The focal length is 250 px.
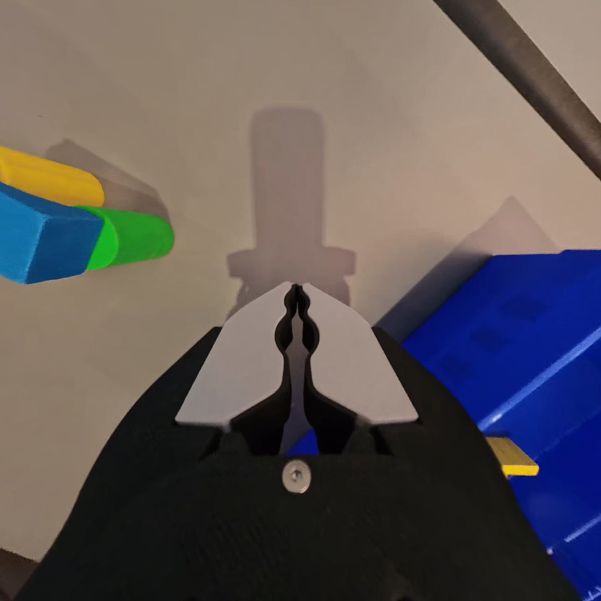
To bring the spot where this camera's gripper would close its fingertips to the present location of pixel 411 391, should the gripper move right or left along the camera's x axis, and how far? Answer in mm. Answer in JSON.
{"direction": "right", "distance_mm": 33}

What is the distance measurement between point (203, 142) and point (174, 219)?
0.054 metres

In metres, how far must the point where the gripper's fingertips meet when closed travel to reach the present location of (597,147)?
0.232

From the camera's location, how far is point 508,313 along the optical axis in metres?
0.140

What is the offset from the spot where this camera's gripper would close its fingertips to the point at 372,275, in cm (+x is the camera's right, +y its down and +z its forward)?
(5.7, -1.3, 4.8)

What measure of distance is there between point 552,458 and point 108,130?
0.442m

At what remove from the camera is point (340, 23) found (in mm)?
153

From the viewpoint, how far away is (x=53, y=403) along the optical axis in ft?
0.694

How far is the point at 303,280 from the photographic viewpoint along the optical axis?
0.193 metres

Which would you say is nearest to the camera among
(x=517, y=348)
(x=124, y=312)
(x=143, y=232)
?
(x=517, y=348)

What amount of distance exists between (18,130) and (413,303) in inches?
11.58

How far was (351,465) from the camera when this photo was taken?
52 millimetres

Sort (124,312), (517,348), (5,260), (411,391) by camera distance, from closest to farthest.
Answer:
1. (411,391)
2. (5,260)
3. (517,348)
4. (124,312)

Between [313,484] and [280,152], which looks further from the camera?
[280,152]

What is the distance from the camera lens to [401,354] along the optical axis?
8.5cm

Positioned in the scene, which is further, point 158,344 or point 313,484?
point 158,344

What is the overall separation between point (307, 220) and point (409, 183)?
76 millimetres

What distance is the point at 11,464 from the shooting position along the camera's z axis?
226 mm

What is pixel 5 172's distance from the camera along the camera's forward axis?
0.114m

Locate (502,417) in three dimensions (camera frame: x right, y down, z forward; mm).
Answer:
(183, 105, 228)

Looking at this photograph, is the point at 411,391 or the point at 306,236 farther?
the point at 306,236

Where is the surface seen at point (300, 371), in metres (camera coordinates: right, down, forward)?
(0.000, 0.060, 0.213)

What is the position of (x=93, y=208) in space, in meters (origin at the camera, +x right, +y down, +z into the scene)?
(-0.098, -0.043, 0.119)

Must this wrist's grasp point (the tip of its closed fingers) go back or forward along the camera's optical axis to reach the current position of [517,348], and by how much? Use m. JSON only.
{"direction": "back", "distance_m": 0.026}

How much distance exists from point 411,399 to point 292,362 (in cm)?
14.7

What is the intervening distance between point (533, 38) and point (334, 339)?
23.3 centimetres

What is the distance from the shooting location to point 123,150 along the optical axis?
16.6cm
